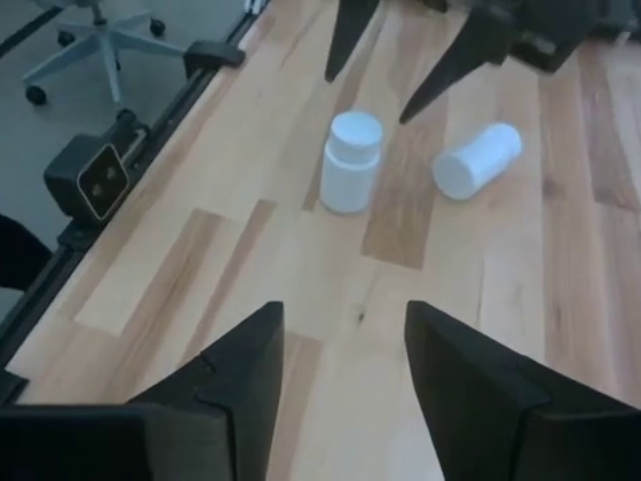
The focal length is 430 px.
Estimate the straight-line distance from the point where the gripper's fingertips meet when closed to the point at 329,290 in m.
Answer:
0.192

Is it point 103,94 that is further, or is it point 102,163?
point 103,94

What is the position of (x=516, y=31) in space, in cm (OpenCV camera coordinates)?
(11.2, -12.0, 25.2)

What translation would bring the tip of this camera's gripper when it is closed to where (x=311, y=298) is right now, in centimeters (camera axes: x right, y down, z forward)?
(-1.3, 2.0, 18.6)

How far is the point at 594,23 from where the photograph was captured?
0.236 meters

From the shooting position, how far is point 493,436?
66 millimetres

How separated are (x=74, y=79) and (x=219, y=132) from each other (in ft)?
5.817

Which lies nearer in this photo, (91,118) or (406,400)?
(406,400)

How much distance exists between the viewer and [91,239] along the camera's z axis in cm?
30.6

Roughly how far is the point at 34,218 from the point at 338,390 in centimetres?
145.5

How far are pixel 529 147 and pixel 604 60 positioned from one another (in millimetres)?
202

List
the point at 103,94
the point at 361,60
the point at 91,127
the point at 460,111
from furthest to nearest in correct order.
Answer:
the point at 103,94 > the point at 91,127 > the point at 361,60 > the point at 460,111

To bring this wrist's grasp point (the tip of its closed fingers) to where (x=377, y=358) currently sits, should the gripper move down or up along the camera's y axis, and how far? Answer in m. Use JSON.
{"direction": "down", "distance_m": 0.055}

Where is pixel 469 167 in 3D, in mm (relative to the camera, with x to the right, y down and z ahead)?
(111, -54, 328)

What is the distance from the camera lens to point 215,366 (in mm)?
69

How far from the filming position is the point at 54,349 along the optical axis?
26.0 cm

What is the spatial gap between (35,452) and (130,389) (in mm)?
244

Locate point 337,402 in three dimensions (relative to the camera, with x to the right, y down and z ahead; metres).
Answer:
(0.010, 0.096, 0.257)

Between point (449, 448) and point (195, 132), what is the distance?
1.169 ft

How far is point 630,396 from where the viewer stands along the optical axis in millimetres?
274

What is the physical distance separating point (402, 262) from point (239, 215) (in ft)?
0.418

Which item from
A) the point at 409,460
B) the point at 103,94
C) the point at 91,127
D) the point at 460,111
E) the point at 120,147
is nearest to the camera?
the point at 409,460

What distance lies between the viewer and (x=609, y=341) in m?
0.295

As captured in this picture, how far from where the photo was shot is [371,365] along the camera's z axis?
272mm

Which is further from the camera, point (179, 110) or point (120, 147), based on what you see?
point (179, 110)

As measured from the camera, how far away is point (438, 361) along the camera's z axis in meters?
0.085

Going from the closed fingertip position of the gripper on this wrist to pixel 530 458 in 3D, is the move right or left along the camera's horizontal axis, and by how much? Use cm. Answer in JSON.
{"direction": "right", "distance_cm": 2.1}
